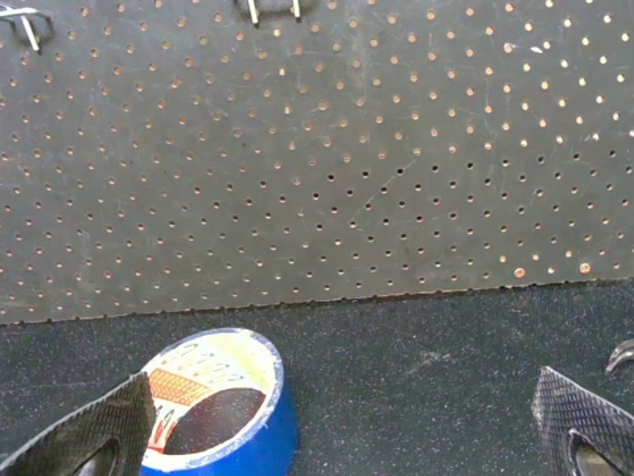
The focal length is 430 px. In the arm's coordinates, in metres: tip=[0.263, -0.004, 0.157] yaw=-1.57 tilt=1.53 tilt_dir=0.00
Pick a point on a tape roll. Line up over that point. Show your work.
Tape roll: at (247, 427)
Going straight down, the gripper lands: below the image
Gap right in the image ≈ -0.057 m
Gap up in the image ≈ 0.061 m
Image right, in the arm's axes = (cos(yaw), sin(yaw)) = (cos(-1.57), sin(-1.57)) = (0.001, -1.000)
Image up, in the arm's axes = (-sin(yaw), cos(yaw)) = (1.000, 0.001)
Move = gap right × image right + gap up × image up = -0.057 × (0.001, -1.000) + 0.061 × (1.000, 0.001) = (0.061, 0.057) m
Target = tip + move = (0.263, -0.004) + (0.061, 0.057) = (0.324, 0.053) m
Distance to move = √(0.061² + 0.057²) = 0.083 m
Already lined up (within 0.02 m)? 0.083 ≥ 0.02, so no
